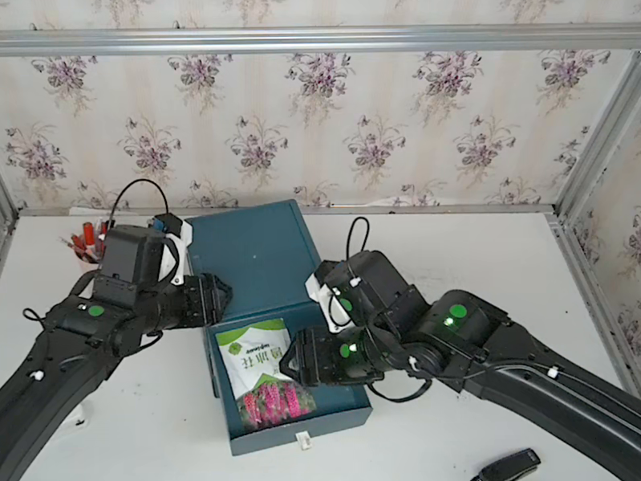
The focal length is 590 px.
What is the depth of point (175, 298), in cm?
71.0
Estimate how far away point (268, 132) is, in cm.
113.0
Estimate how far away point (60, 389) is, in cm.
51.0
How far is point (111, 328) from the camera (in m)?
0.568
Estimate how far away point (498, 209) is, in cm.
126.2
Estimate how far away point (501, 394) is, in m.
0.501
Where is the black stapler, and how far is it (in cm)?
(516, 466), 83.7 cm
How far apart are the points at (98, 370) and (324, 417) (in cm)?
29.5
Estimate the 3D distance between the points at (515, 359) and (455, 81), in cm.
71.5
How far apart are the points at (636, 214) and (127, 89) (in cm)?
94.8
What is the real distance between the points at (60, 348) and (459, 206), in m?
0.961
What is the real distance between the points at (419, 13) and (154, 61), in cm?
45.4
